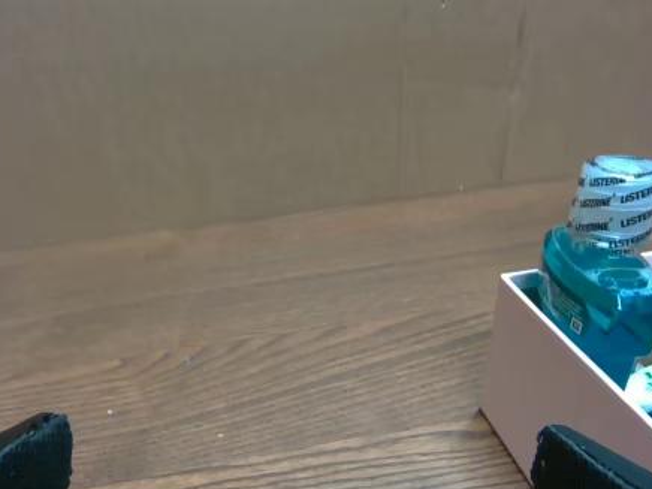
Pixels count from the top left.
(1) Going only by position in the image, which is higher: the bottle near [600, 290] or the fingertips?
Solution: the bottle near [600, 290]
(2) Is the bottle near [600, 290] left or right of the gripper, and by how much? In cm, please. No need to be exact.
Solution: right 13 centimetres
